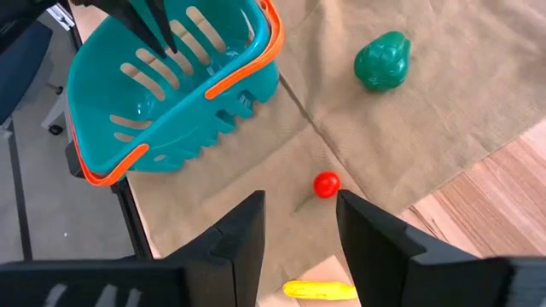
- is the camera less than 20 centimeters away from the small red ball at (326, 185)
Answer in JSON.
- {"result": false}
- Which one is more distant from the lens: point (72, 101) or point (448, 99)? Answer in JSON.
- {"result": "point (72, 101)"}
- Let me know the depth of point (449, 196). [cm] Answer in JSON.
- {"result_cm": 23}
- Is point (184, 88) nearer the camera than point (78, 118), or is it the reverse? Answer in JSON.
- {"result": "point (78, 118)"}
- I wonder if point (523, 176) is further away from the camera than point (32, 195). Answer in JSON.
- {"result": false}
